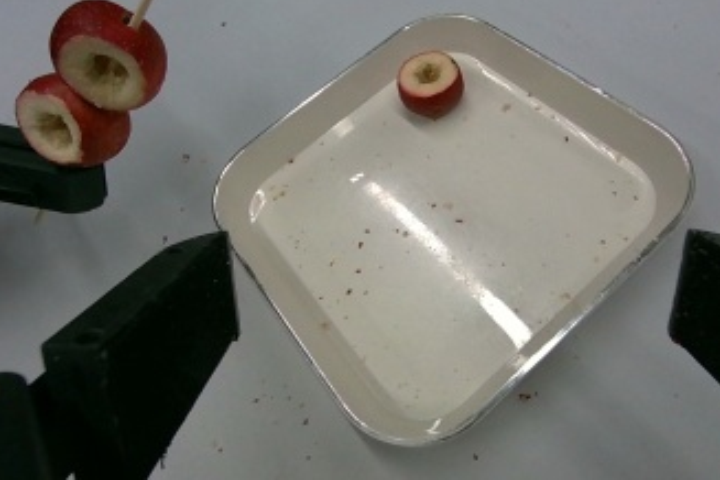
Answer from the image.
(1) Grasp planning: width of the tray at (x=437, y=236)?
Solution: 151 mm
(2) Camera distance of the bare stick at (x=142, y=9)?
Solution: 140 mm
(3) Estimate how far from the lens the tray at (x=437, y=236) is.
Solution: 191 mm
